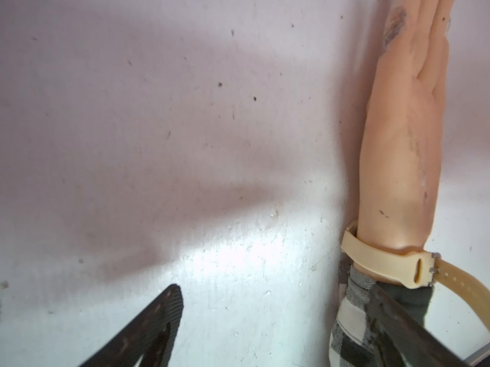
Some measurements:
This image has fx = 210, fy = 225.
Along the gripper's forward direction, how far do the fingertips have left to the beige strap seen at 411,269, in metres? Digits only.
0.028
